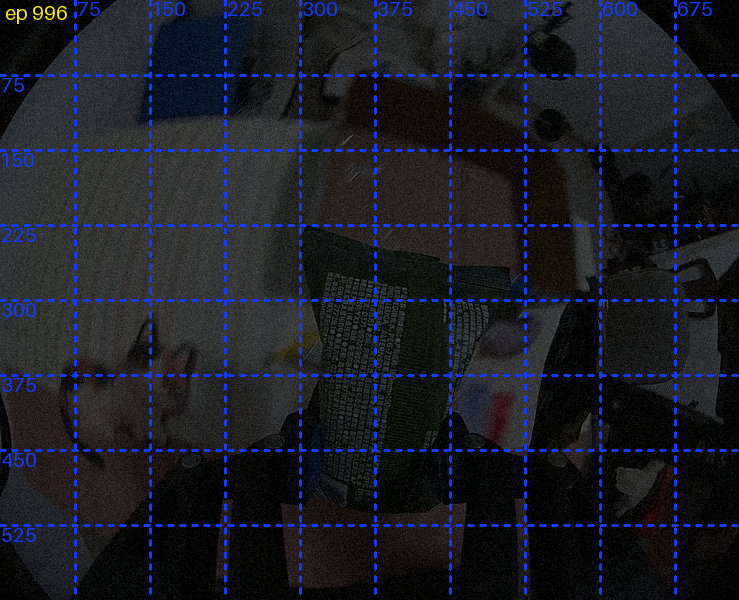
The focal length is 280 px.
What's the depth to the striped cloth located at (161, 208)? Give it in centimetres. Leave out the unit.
27.8
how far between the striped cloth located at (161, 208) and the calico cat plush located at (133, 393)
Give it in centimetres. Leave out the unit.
23.8
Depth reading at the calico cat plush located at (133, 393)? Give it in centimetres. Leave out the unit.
24.4
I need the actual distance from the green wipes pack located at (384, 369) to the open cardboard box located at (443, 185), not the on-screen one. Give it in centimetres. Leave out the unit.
37.0
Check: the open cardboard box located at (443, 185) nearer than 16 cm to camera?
No.
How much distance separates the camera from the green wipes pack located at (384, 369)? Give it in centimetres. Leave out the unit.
8.2
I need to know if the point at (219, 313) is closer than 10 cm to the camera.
No.
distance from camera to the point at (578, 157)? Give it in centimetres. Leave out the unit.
169.0
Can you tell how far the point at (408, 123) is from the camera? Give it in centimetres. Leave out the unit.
34.2
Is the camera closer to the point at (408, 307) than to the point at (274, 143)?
Yes.
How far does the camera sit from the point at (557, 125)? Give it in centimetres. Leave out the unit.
136.7
